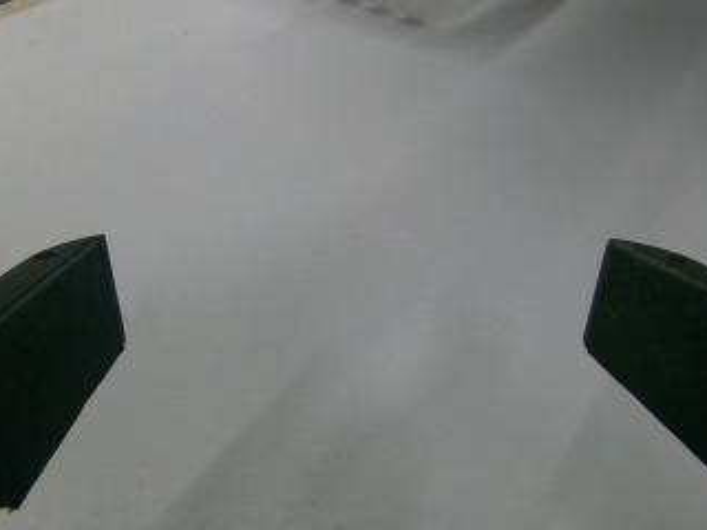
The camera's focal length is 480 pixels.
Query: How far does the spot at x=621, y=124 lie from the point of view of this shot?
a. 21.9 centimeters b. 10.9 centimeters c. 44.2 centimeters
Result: a
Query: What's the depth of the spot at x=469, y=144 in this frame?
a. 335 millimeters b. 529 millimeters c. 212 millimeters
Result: c
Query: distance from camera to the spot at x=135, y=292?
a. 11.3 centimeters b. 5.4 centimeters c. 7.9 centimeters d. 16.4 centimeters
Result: d
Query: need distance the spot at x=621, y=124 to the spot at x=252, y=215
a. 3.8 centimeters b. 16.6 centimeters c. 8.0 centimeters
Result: b
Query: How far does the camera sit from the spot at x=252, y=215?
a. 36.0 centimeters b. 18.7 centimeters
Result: b
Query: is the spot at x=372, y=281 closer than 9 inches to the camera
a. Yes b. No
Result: a
